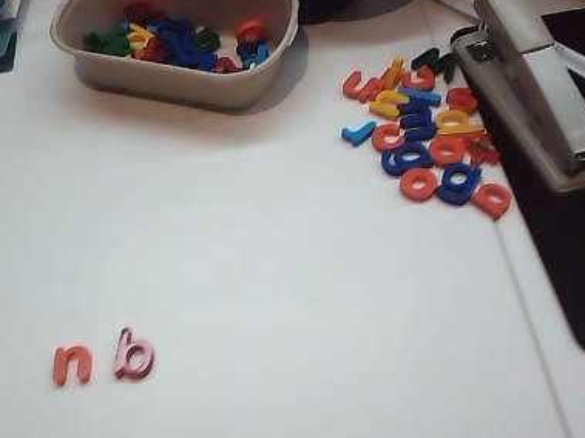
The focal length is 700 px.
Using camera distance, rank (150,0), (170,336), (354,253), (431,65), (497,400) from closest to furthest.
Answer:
(497,400) → (170,336) → (354,253) → (431,65) → (150,0)

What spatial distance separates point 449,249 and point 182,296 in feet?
0.568

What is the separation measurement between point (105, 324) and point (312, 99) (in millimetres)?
234

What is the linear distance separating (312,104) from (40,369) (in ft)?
0.905

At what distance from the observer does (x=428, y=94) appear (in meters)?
0.531

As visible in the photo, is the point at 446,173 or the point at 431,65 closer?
the point at 446,173

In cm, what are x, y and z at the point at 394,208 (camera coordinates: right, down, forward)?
(6.8, -0.6, 47.8)

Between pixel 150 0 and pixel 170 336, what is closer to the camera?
pixel 170 336

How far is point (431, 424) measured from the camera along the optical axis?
1.275 ft

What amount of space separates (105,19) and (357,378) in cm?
37.1

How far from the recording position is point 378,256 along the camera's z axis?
45.6 cm

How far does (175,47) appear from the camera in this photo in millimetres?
562

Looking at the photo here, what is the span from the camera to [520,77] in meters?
0.490

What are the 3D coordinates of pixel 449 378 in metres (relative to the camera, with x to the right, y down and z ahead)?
(0.089, 0.091, 0.404)

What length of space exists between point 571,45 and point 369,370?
1.007ft

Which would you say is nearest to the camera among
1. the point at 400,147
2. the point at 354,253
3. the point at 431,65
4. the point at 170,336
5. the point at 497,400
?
the point at 497,400

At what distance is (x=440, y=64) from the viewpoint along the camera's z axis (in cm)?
55.1

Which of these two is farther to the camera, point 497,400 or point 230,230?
point 230,230

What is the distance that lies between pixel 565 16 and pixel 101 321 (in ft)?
1.382

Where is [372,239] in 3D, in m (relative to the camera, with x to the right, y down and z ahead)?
(0.052, 0.014, 0.464)

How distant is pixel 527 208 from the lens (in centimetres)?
47.0

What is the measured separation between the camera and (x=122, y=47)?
0.570m

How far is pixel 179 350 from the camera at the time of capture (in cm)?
42.2
